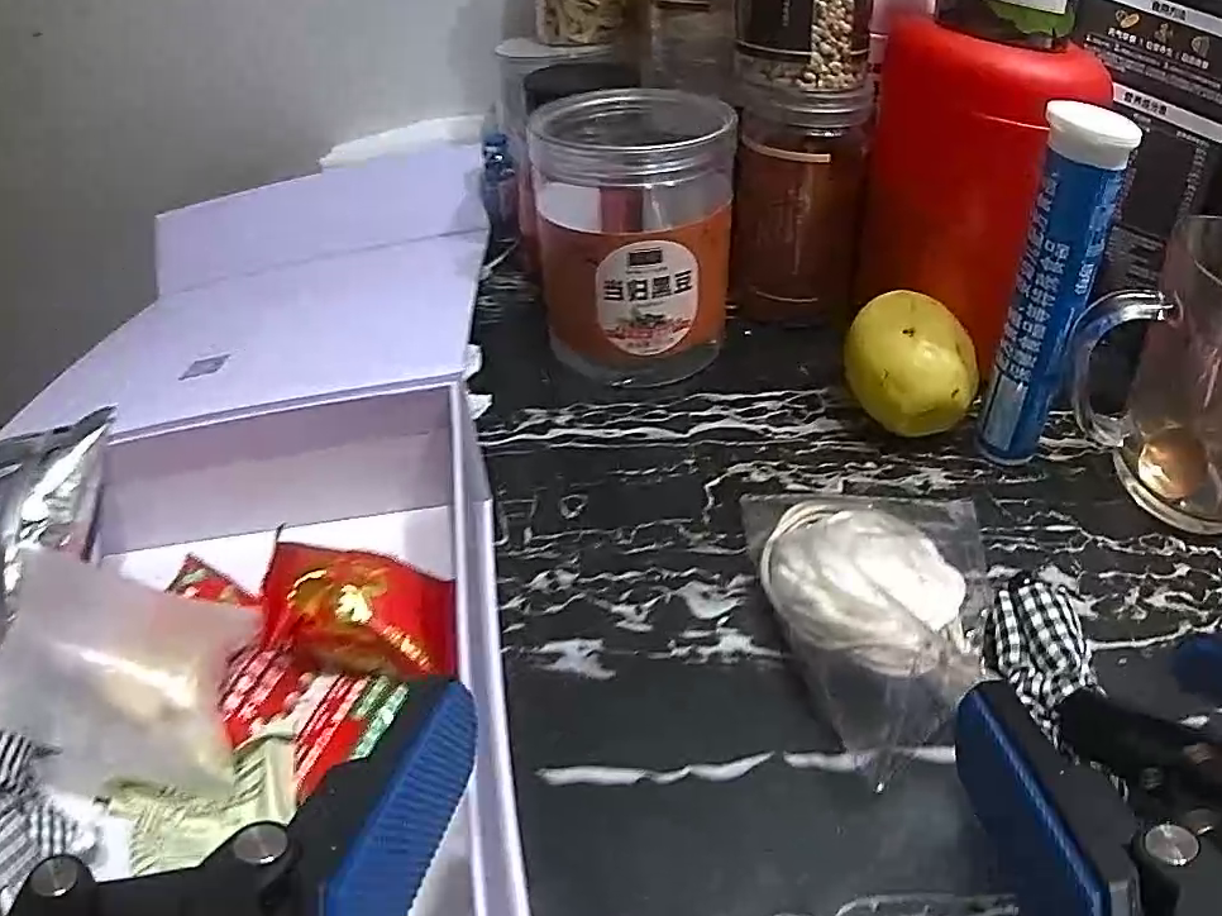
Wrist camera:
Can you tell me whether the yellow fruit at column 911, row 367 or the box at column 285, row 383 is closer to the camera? The nearer one is the box.
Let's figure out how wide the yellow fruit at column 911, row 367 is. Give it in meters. Roughly 0.058 meters.
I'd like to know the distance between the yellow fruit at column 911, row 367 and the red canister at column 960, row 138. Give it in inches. ~3.7 inches
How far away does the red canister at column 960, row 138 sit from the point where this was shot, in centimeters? It's roughly 26.9 centimeters from the lens.
